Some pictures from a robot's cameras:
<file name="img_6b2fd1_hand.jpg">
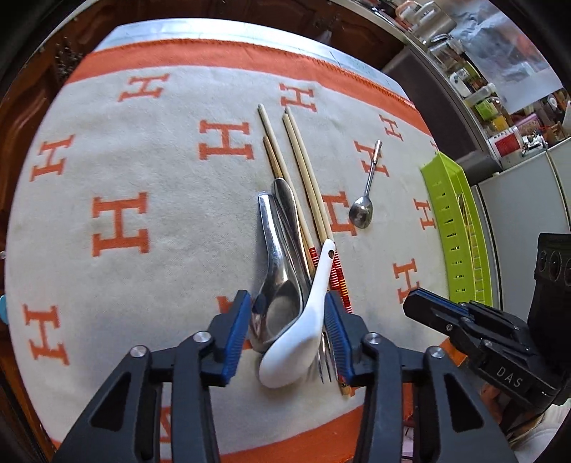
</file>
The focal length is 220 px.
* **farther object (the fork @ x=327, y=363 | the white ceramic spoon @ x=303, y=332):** The fork.
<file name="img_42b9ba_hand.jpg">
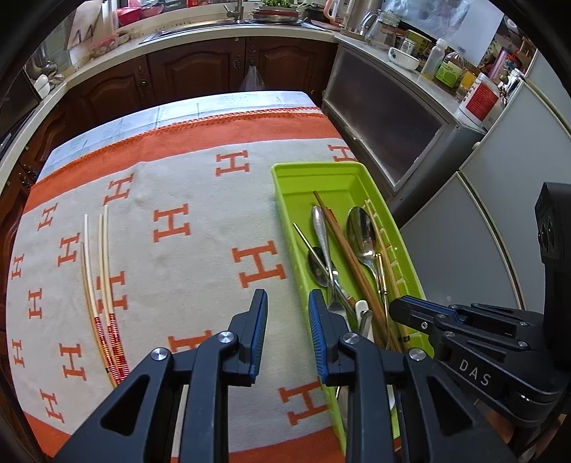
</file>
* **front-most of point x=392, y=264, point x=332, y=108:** Point x=392, y=264.
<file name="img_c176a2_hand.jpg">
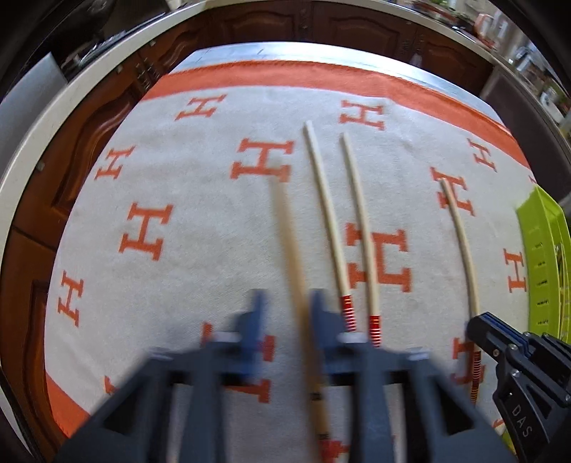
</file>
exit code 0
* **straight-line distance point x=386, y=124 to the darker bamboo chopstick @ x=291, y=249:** 0.163 m.
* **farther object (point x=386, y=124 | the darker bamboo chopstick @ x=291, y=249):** Point x=386, y=124.
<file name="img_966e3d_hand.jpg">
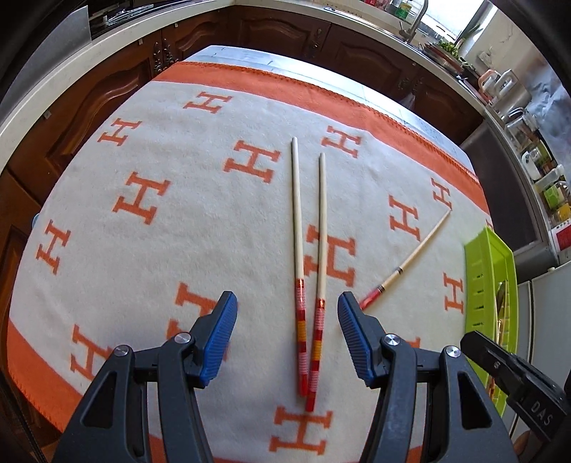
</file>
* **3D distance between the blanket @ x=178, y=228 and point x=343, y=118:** 0.253 m.
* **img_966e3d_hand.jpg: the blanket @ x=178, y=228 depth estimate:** 0.160 m.
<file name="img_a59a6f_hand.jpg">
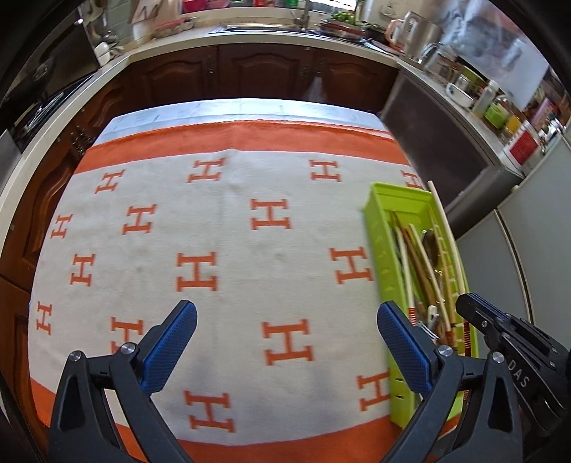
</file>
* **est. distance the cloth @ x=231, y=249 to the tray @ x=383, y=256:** 0.171 m.
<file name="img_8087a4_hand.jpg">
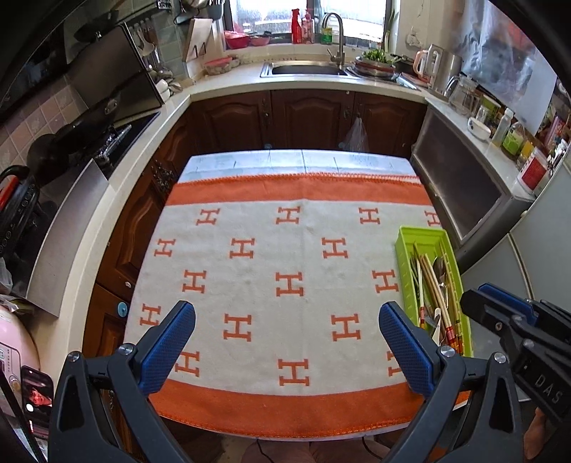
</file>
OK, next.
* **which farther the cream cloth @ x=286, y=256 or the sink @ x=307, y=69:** The sink.
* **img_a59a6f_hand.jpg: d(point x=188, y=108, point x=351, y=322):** 0.493 m.
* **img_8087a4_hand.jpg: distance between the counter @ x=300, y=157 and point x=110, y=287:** 0.582 m.
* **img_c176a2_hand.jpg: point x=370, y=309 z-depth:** 0.123 m.
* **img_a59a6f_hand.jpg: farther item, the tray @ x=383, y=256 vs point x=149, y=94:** Point x=149, y=94.
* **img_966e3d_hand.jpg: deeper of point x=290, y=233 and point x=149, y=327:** Point x=290, y=233.
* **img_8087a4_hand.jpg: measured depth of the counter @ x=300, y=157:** 0.564 m.
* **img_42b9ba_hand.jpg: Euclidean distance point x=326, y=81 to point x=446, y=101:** 0.595 m.
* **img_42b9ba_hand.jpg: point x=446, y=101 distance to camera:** 0.393 m.
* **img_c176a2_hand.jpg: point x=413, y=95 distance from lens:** 0.210 m.
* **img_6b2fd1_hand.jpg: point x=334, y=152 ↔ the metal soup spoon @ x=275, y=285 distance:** 0.157 m.
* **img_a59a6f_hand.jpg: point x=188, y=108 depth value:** 0.376 m.
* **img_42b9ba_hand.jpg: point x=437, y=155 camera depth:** 0.452 m.
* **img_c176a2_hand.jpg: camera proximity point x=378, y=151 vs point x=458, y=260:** Point x=458, y=260.
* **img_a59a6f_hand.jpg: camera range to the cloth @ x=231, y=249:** 0.238 m.
